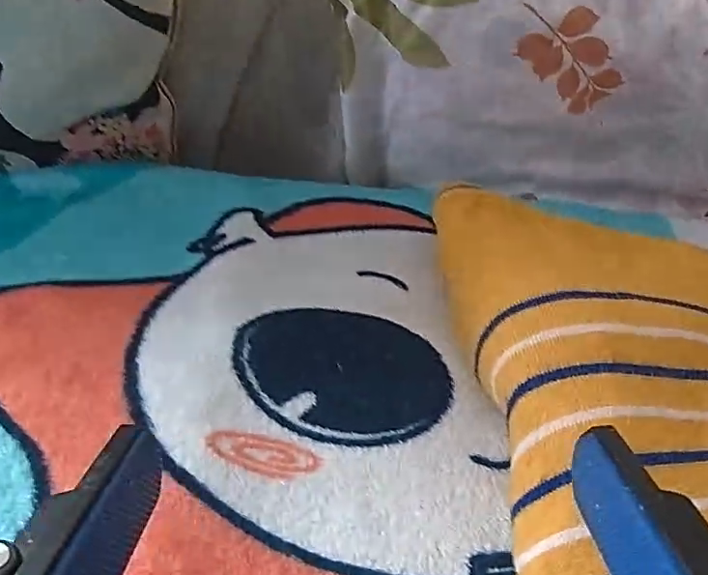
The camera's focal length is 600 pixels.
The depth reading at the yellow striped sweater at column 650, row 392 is 214 mm.
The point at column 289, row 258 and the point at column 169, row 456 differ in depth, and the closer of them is the point at column 169, row 456.
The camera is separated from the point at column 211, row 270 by 345 mm.
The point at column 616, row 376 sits 216 mm from the camera.
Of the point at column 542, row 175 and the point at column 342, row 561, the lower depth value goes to the point at column 342, row 561.
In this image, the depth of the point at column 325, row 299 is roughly 337 mm.
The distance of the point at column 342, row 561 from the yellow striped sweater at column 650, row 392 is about 138 mm.
